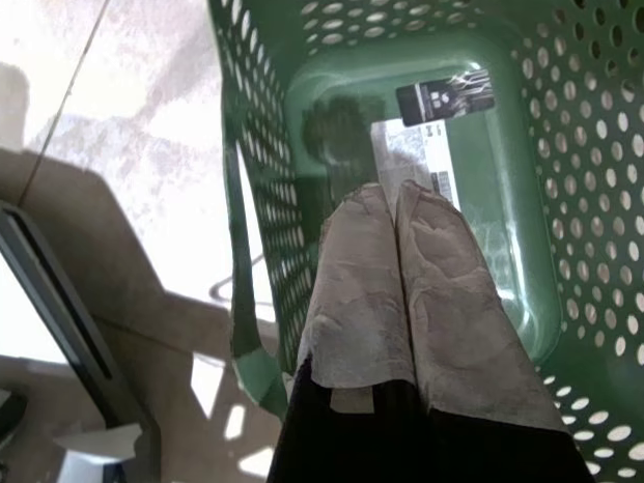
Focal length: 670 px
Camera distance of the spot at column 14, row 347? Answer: Maybe 410 mm.
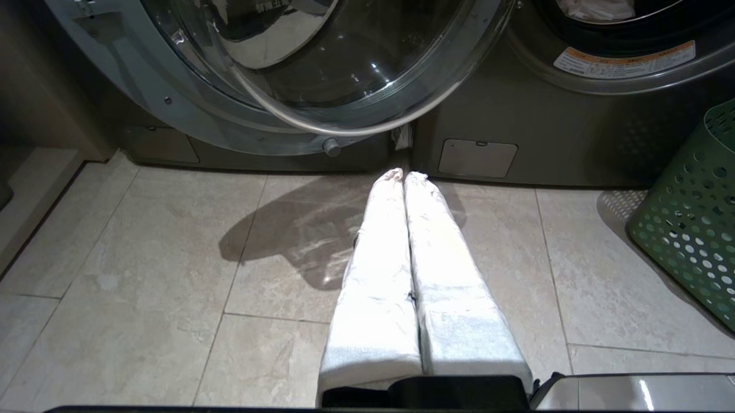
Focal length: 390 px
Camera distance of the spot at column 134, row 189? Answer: Maybe 990 mm.
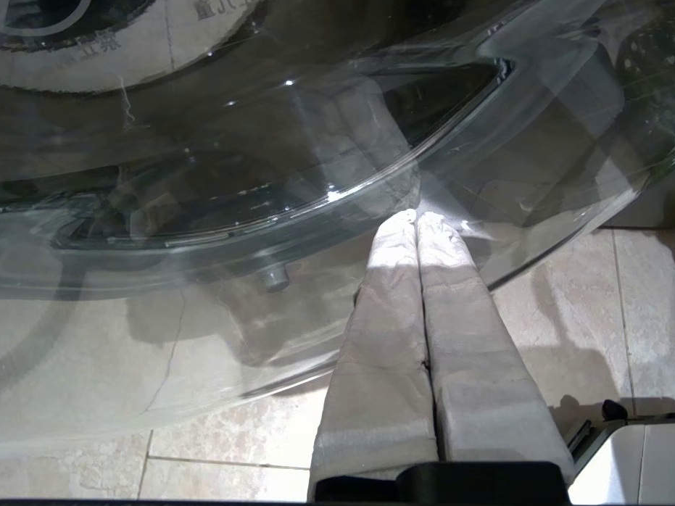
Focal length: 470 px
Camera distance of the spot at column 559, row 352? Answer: Maybe 682 mm.
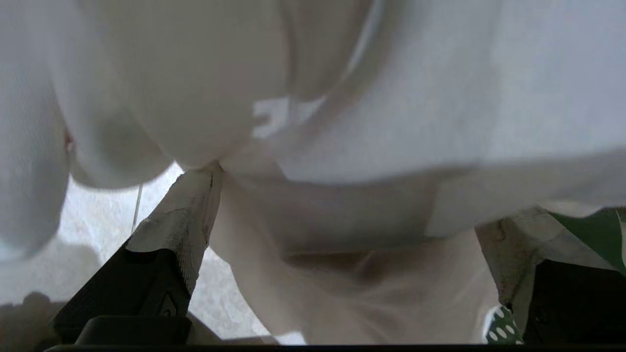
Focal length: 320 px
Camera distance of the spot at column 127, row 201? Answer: Maybe 419 mm.
